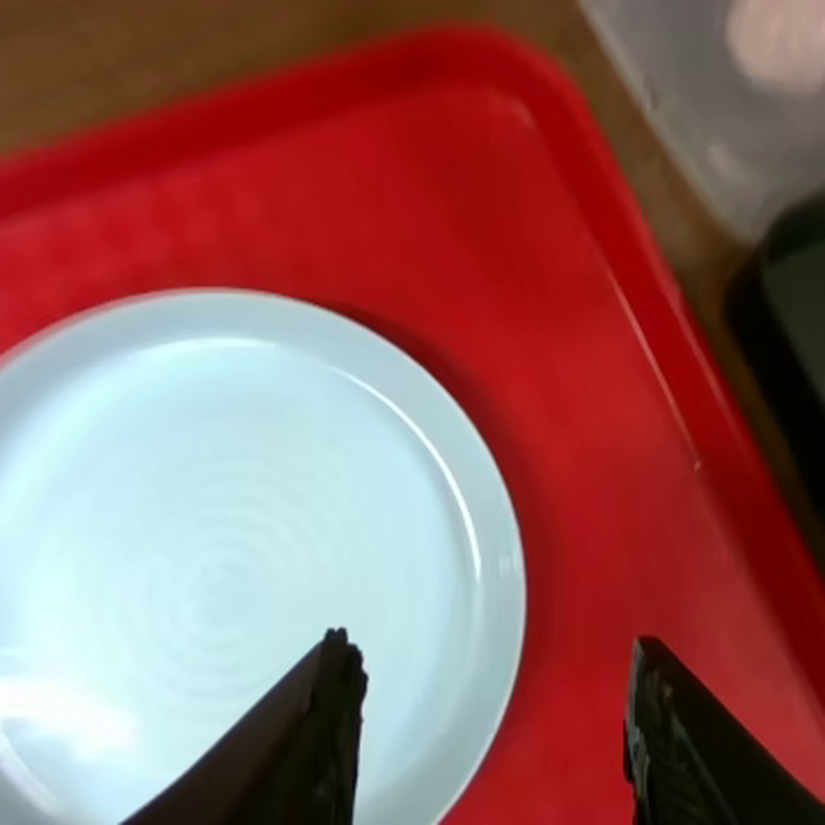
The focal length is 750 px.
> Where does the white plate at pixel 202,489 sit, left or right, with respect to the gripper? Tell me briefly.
Left for the white plate at pixel 202,489.
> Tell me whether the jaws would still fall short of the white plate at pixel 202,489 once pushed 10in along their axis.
No.
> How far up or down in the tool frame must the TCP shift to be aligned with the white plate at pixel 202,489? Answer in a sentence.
Shift 2.1in down.
